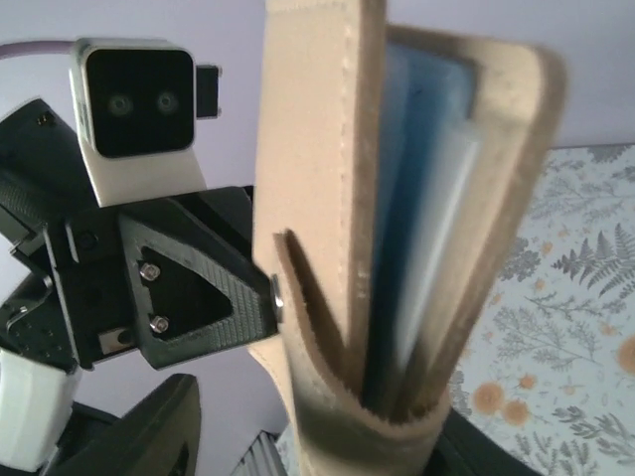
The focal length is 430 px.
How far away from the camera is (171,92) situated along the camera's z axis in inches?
6.70

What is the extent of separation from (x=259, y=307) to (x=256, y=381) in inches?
32.24

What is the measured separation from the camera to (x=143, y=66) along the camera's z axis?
0.160 metres

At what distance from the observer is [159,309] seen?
0.517 feet

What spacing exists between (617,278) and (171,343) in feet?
1.724

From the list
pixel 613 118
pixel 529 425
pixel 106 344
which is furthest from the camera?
pixel 613 118

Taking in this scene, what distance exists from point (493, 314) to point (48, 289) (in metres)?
0.549

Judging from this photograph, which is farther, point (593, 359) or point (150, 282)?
point (593, 359)

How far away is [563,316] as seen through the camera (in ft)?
1.727

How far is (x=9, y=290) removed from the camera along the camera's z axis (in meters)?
0.675

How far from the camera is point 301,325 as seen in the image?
7.4 cm

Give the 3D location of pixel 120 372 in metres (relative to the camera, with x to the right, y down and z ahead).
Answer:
(-0.370, 0.252, 0.771)

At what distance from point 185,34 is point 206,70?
549 mm

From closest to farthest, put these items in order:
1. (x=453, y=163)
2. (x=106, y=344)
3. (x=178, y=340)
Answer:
(x=453, y=163) < (x=178, y=340) < (x=106, y=344)

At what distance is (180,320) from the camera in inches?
6.36

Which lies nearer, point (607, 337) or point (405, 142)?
point (405, 142)

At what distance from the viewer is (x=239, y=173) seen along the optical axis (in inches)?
30.87

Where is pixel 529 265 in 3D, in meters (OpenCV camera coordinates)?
(0.291, 0.039, 0.608)

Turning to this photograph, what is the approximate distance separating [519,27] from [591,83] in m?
0.117

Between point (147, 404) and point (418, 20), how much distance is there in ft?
2.236

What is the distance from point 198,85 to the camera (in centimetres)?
17.5

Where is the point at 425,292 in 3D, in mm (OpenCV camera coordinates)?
(16, 8, 63)
